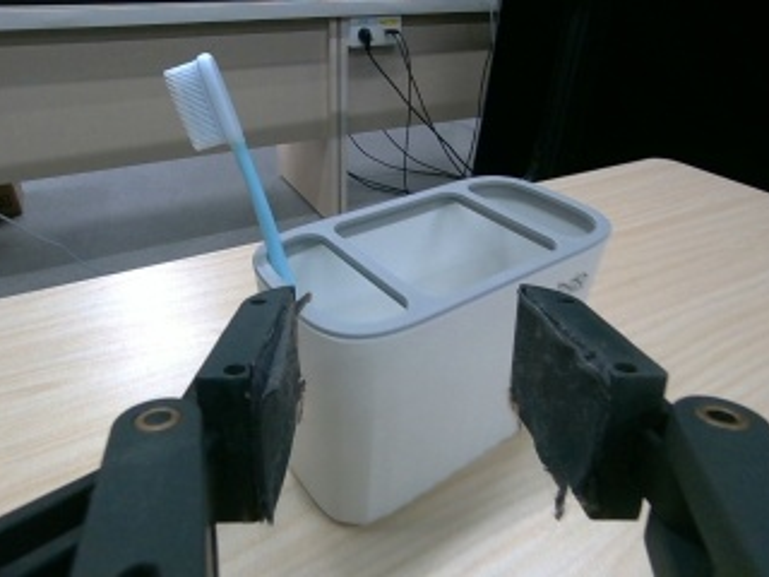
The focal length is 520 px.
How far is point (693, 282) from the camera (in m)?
0.402
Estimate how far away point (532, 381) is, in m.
0.095
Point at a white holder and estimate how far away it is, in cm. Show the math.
Pixel: (412, 268)
Opposite edges: (445, 187), (454, 470)
Span in pixels = √((454 − 445)² + (470 − 187)²) = 283 px
Real span ≈ 13.4 cm
Distance = focal length × real span ÷ span in pixels = 520 × 13.4 ÷ 283 = 24.6 cm
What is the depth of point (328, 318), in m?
0.168
